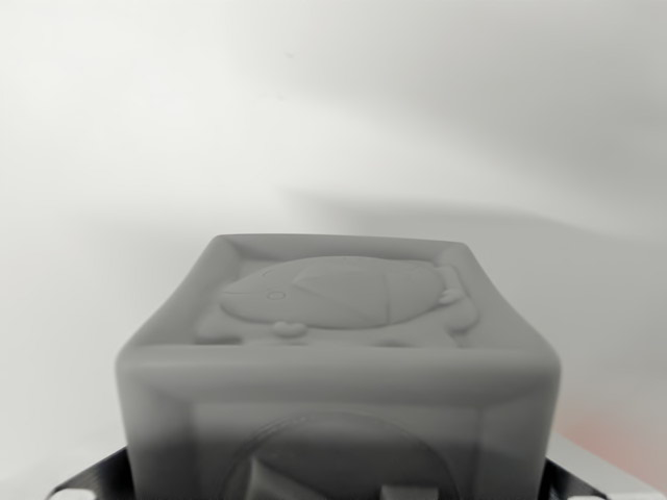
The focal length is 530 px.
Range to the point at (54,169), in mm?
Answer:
156 mm
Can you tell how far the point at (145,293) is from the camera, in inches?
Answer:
6.5 in
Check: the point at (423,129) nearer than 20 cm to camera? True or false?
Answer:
true
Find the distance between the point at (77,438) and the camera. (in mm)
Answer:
181 mm
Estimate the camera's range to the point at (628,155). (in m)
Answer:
0.154 m
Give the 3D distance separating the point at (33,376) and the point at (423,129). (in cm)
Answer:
14.8 cm
